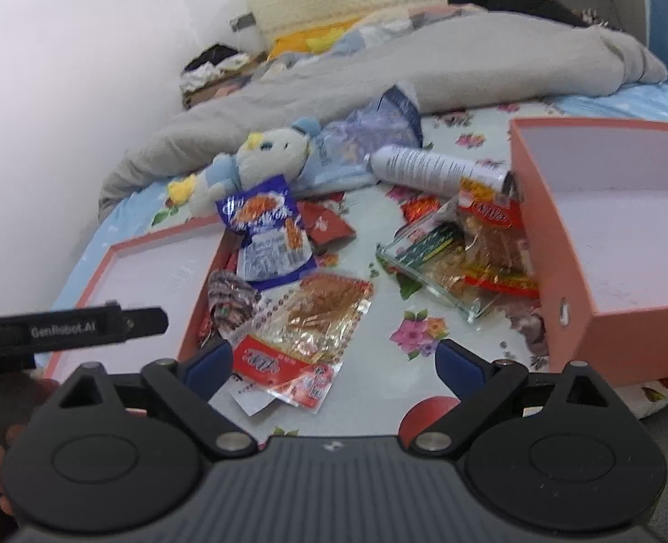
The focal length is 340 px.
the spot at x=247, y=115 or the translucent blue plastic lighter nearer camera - No translucent blue plastic lighter visible
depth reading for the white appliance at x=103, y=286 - No white appliance visible
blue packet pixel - x=267, y=230
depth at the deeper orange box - 326 mm
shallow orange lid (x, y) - x=155, y=276
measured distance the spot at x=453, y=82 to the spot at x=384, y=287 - 501 mm
